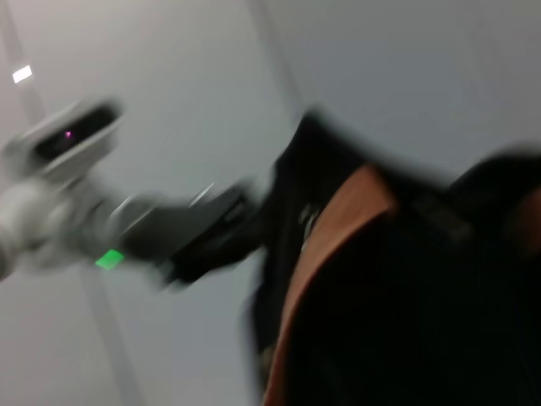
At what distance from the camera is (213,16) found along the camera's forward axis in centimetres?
93.7

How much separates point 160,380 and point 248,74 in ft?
1.59

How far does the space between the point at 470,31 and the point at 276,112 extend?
0.38m

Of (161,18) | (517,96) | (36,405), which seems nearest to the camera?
(517,96)

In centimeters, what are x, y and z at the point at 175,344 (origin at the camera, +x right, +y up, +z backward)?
(-13.4, -20.0, -82.2)

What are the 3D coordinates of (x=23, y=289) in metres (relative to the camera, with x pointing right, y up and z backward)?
(-0.325, -0.115, -0.775)

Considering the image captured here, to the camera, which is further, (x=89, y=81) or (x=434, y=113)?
(x=89, y=81)

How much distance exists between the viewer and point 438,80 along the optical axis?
680 mm

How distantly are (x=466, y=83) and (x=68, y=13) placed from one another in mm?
576

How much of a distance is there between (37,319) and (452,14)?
63.1cm

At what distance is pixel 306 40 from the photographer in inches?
34.90

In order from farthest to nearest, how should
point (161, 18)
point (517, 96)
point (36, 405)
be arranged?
point (161, 18) > point (36, 405) > point (517, 96)

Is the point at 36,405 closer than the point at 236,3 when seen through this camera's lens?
Yes

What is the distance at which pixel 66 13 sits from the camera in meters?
0.87

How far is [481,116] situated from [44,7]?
2.061ft

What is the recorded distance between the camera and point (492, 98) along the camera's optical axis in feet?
2.04

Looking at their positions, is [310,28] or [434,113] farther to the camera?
[310,28]

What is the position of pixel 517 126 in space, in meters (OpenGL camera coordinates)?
(0.252, 0.078, -0.603)

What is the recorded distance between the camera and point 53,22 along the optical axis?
85.9 cm

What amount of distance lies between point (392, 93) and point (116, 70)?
1.342 ft

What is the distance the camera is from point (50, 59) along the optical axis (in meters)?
0.85

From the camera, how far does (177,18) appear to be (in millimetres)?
919

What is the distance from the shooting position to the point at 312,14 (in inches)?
33.77
